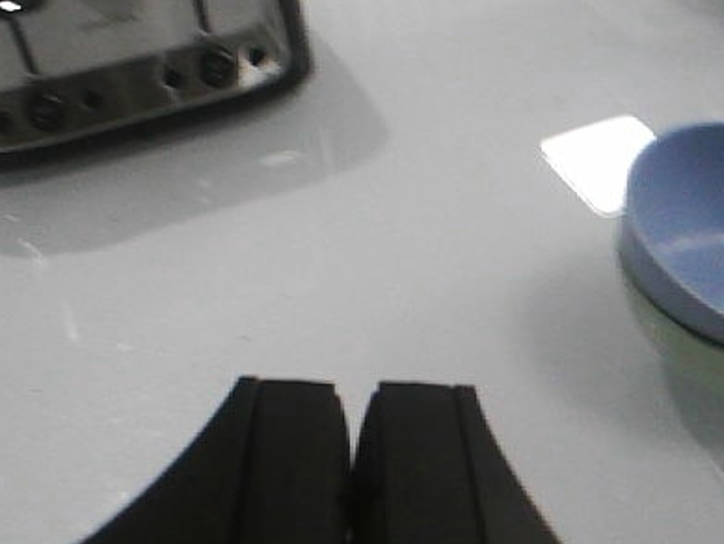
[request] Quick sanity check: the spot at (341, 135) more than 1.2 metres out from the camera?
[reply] No.
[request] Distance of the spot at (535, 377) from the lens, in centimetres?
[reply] 44.7 centimetres.
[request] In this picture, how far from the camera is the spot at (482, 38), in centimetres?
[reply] 71.8 centimetres.
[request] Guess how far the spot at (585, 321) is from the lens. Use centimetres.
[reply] 47.2 centimetres.
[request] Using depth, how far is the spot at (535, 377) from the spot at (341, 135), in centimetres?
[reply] 25.4 centimetres.
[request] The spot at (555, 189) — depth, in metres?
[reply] 0.560 metres.
